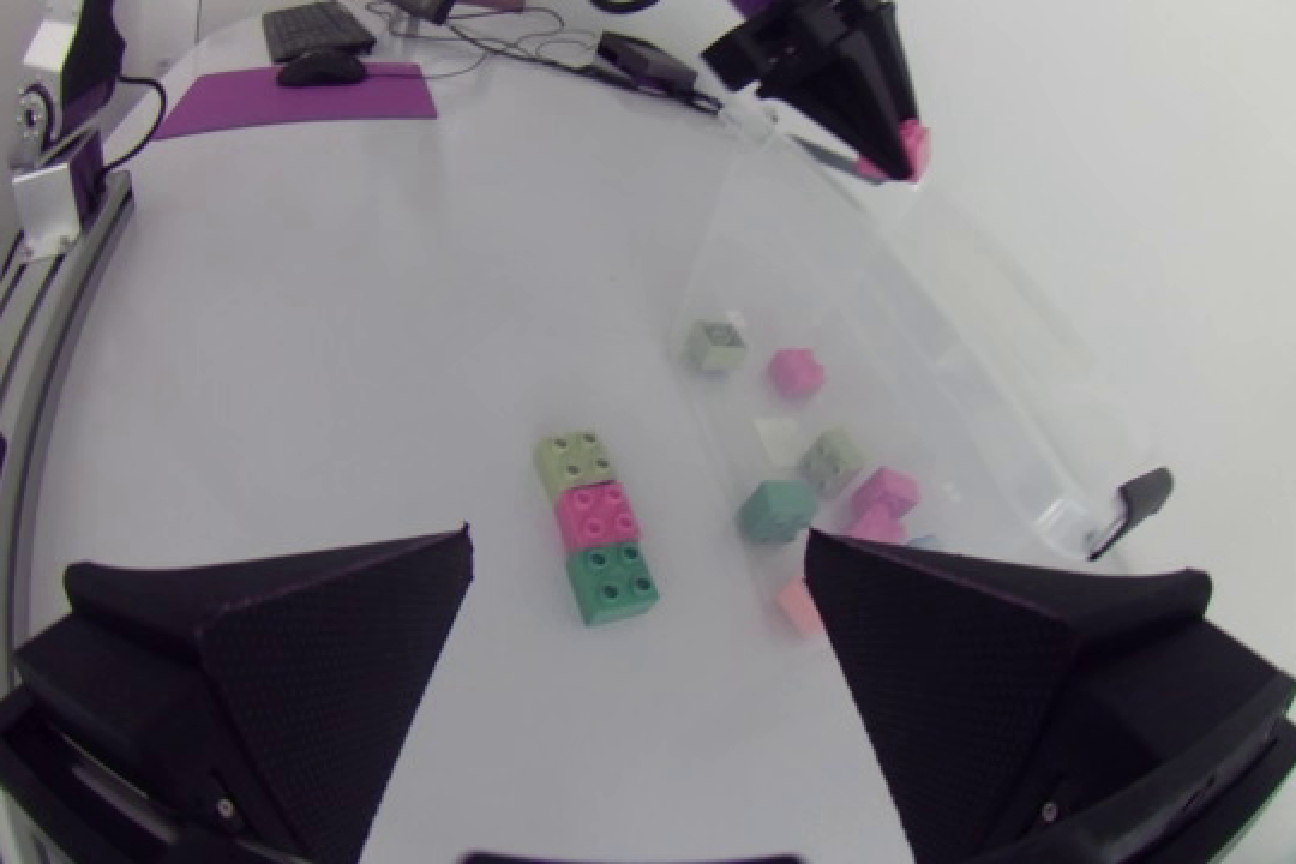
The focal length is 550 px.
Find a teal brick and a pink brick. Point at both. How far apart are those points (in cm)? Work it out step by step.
Teal brick: at (610, 579), depth ≈ 23.2 cm
Pink brick: at (596, 517), depth ≈ 25.2 cm
Difference in the image plane ≈ 2.6 cm
Depth difference = 25.2 - 23.2 = 2.0 cm
Straight-line distance = √(difference in the image plane² + depth difference²) = √(2.6² + 2.0²) = 3.3 cm
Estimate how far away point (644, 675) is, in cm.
22.5
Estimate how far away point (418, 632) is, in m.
0.076
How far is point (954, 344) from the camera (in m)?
0.149
